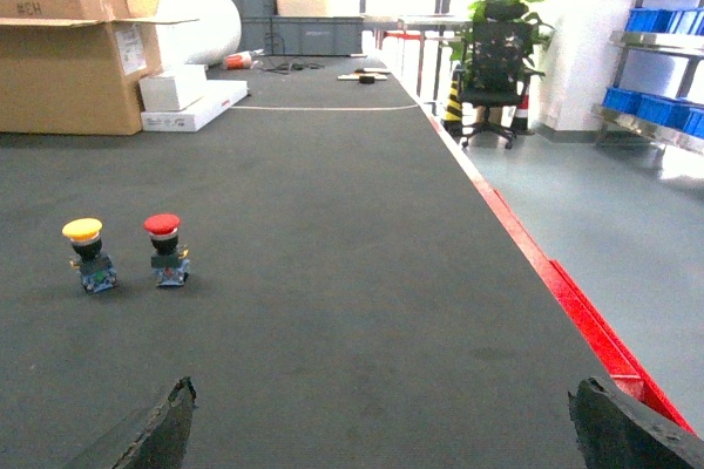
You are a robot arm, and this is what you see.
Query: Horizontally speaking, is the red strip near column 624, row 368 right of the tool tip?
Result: Yes.
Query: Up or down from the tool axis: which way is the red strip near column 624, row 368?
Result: down
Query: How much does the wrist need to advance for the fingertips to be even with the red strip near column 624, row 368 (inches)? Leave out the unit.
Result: 10.5
